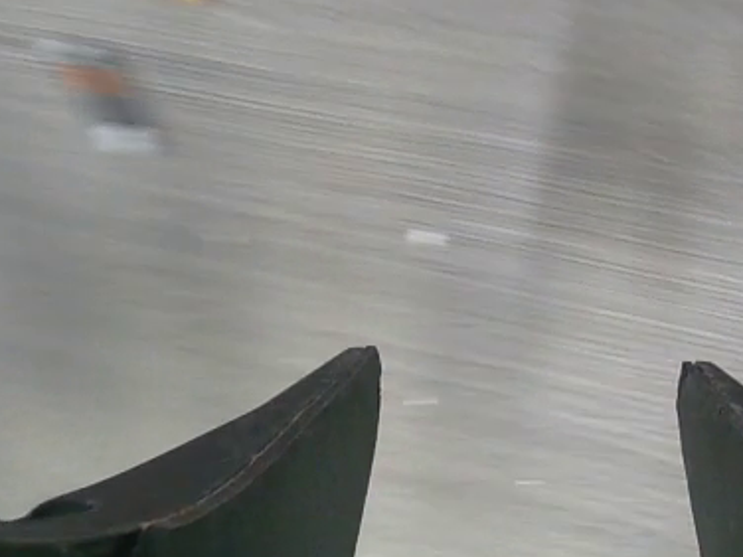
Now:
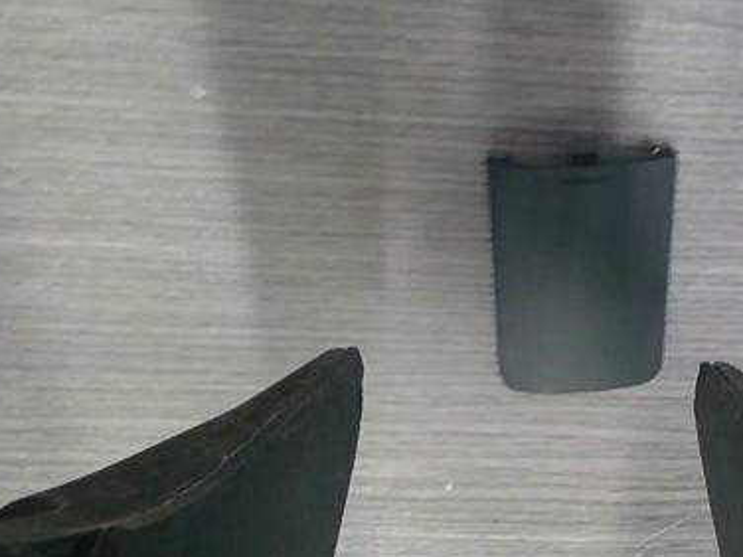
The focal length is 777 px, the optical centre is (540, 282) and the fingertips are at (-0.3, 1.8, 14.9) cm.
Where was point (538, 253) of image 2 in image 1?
out of view
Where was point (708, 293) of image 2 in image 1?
out of view
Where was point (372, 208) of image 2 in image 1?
[737, 243]
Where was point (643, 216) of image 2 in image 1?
out of view
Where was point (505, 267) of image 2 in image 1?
out of view
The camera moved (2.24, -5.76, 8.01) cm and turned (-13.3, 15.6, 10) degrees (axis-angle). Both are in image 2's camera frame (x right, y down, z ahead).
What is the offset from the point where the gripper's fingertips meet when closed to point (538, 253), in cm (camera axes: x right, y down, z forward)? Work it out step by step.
In image 1: out of view, so can't triangulate
Depth by eye ≈ 16.3 cm
Right of the camera = (x - centre x) × depth / focal length = (538 - 540) × 16.3 / 777 = 0.0 cm
Down from the camera = (y - centre y) × depth / focal length = (253 - 282) × 16.3 / 777 = -0.6 cm
From the fingertips = (right, down, depth) - fingertips = (0.0, -0.6, 16.3) - (-0.3, 1.8, 14.9) = (0.3, -2.4, 1.4) cm
Would the fingertips close on that exact spot? no
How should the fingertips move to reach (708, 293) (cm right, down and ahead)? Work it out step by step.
In image 1: out of view, so can't triangulate
Depth by eye ≈ 17.6 cm
Right of the camera = (x - centre x) × depth / focal length = (708 - 540) × 17.6 / 777 = 3.8 cm
Down from the camera = (y - centre y) × depth / focal length = (293 - 282) × 17.6 / 777 = 0.2 cm
From the fingertips = (right, down, depth) - fingertips = (3.8, 0.2, 17.6) - (-0.3, 1.8, 14.9) = (4.1, -1.6, 2.7) cm
Would the fingertips close on that exact spot? no
